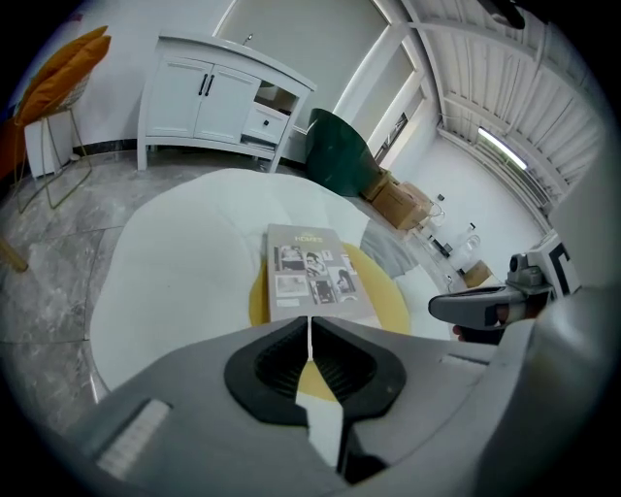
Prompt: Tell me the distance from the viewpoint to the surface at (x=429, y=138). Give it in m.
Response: 2.452

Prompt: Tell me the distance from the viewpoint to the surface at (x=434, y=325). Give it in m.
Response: 0.283

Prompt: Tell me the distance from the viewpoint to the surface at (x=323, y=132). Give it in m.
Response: 1.054

